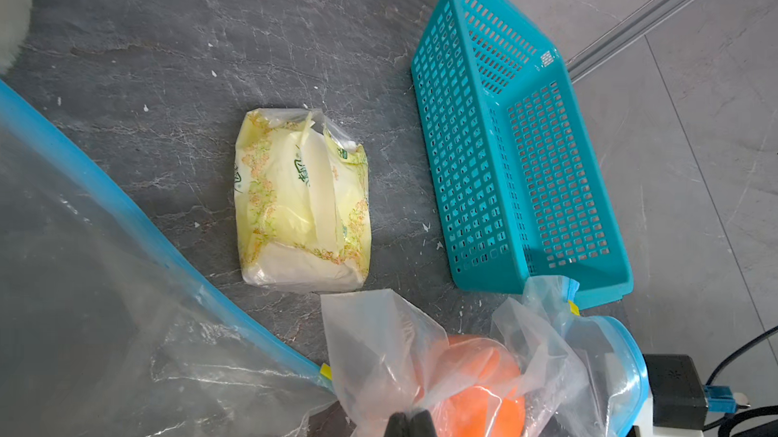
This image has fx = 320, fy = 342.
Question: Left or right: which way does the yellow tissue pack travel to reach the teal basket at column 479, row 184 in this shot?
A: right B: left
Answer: A

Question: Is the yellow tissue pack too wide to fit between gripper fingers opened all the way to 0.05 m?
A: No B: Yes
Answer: B

